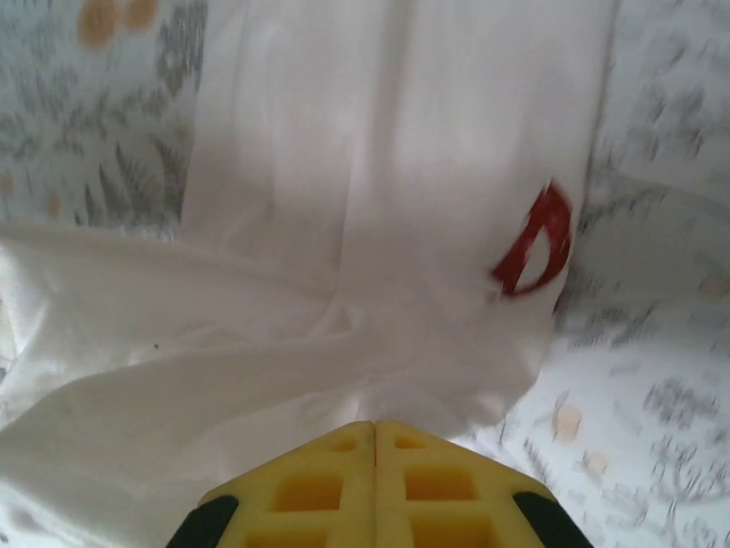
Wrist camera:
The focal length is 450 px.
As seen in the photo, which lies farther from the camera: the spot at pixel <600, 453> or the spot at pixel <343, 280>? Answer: the spot at pixel <343, 280>
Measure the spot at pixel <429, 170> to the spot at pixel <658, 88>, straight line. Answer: 9.6 centimeters
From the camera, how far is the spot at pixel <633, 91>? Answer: 17.6 centimeters
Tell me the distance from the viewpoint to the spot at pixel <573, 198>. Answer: 18.3 centimeters
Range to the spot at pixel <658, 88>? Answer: 17.3 centimeters
